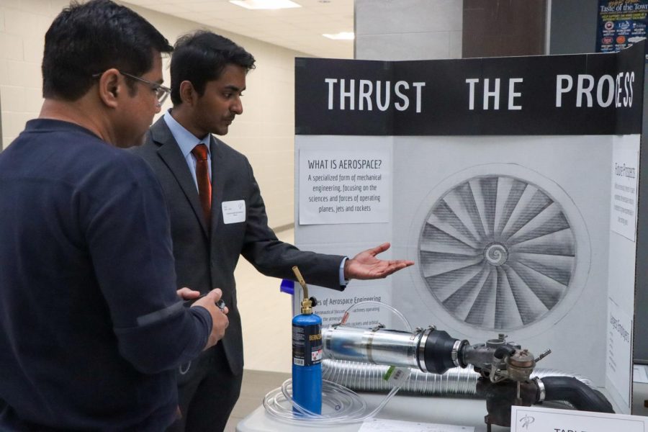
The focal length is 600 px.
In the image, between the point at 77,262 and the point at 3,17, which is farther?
the point at 3,17

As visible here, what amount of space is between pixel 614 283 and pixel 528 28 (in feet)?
3.53

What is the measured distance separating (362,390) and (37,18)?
4.29m

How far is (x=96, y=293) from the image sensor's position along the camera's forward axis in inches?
35.9

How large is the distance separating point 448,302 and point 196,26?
6110 millimetres

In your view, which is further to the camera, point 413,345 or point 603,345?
point 603,345

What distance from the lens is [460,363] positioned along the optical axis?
1.26 metres

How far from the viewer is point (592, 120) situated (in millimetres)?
1556

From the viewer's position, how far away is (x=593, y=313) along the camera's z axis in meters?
1.59

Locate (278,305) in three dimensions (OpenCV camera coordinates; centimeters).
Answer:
(-38, 74, 496)

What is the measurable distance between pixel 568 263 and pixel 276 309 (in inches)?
135

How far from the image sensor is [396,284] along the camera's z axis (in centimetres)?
171

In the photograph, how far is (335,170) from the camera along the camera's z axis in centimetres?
163

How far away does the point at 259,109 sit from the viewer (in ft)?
26.1

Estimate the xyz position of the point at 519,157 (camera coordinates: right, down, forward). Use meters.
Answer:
(0.53, -0.16, 1.63)

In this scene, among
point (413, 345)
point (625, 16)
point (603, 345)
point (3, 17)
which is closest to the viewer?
point (413, 345)

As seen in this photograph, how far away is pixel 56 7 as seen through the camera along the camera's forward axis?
4.76m

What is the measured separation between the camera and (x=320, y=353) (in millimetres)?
1296

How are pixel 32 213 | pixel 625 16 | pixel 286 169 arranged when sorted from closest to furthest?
pixel 32 213 < pixel 625 16 < pixel 286 169

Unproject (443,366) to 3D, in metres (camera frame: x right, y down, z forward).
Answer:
(0.25, 0.32, 1.28)

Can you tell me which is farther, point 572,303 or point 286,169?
point 286,169

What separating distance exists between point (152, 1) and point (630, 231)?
524 cm

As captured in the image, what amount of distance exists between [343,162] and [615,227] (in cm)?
71
